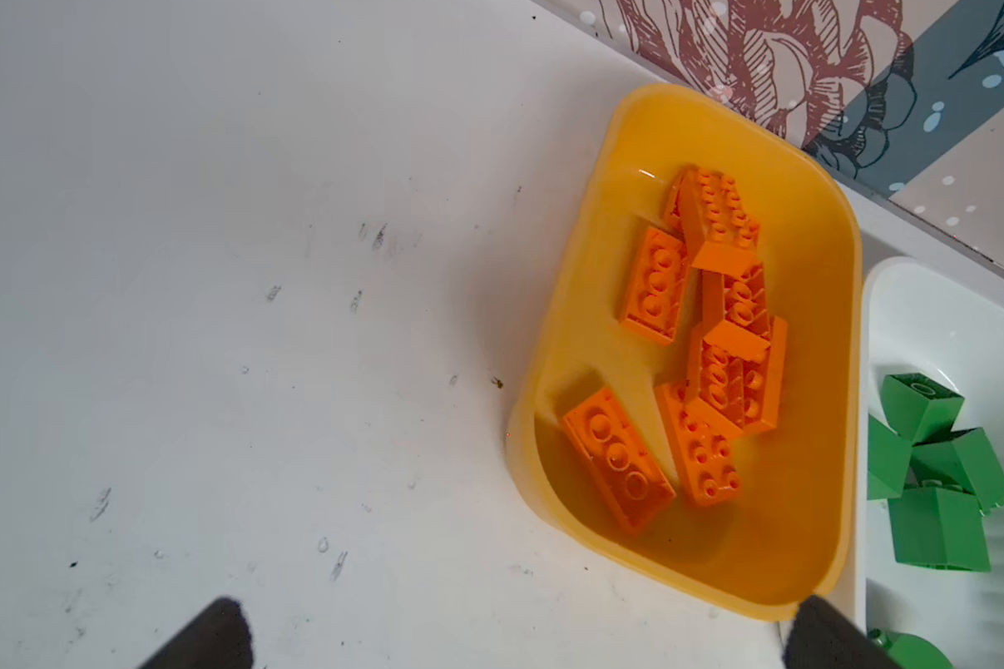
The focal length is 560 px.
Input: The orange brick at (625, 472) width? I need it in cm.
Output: 3.4
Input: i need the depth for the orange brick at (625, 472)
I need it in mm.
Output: 290
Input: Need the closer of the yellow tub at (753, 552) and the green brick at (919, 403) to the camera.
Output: yellow tub
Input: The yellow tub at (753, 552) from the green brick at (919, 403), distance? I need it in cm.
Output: 15.0
